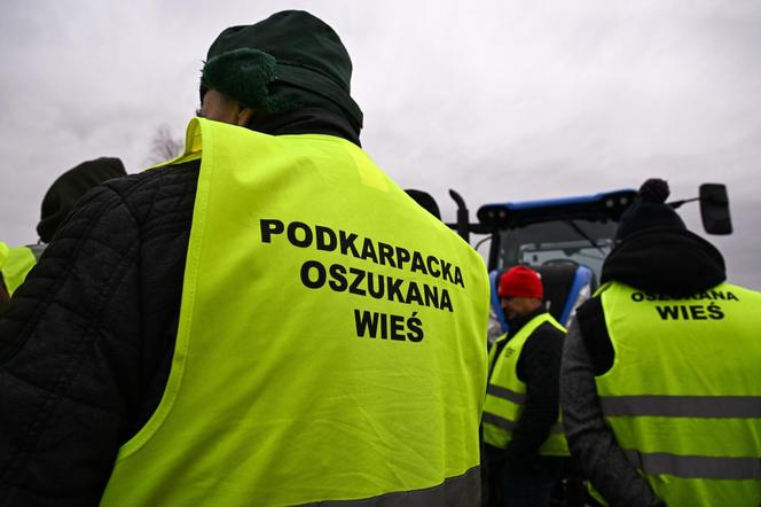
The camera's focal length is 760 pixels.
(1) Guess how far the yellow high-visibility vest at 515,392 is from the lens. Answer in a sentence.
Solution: I'd estimate 3.56 metres.
